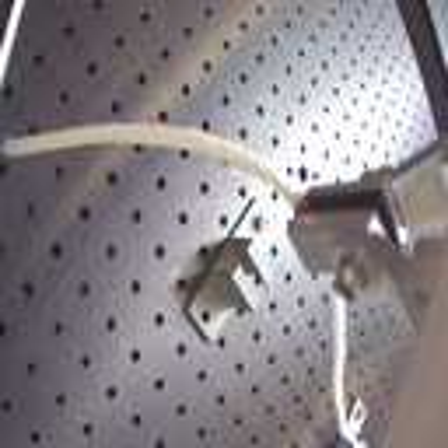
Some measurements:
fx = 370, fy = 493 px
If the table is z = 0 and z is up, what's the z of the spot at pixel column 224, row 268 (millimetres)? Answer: Roughly 15 mm
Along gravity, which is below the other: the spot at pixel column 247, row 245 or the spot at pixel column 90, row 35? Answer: The spot at pixel column 90, row 35
